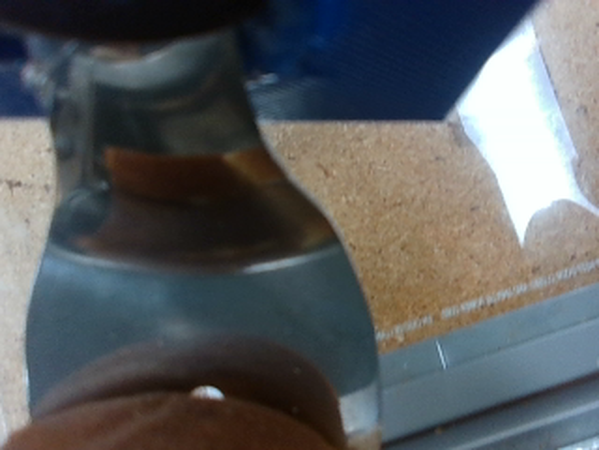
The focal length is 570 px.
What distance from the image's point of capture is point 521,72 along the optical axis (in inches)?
9.13

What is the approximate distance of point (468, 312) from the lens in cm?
17.2

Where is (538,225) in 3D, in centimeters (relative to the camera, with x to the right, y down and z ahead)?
(9.3, 0.1, 23.3)

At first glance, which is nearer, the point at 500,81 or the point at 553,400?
the point at 553,400

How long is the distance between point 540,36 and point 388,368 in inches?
5.87

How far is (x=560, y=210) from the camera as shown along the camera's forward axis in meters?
0.233

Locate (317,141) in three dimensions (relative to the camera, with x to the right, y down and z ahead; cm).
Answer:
(0.4, -3.3, 23.6)

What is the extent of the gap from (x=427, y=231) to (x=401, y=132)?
4.2 cm

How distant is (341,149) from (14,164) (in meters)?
0.138

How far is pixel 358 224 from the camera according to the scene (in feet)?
0.775

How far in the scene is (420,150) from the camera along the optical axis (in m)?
0.235

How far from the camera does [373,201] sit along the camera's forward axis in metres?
0.236

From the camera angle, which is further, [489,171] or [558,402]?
[489,171]

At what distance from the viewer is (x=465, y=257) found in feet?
0.770

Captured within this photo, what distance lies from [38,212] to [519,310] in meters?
0.192

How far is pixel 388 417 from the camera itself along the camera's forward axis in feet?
0.548

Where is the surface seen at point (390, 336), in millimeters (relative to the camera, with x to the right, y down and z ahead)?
(25, 34, 173)

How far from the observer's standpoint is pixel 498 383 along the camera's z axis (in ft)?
0.544

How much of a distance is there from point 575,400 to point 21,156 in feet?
0.736

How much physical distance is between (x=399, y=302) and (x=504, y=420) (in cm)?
8.2
